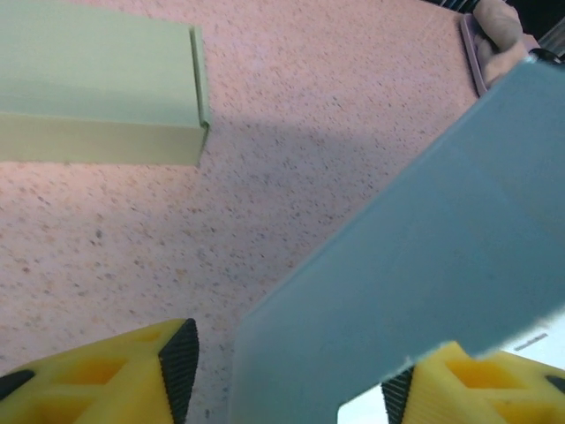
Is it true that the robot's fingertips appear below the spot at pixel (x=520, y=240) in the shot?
Yes
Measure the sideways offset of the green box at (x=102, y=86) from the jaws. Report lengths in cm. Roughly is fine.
Left 12 centimetres
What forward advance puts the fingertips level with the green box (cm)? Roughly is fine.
16 centimetres
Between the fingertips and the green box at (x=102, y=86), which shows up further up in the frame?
The green box at (x=102, y=86)
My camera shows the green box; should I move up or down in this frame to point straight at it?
Up
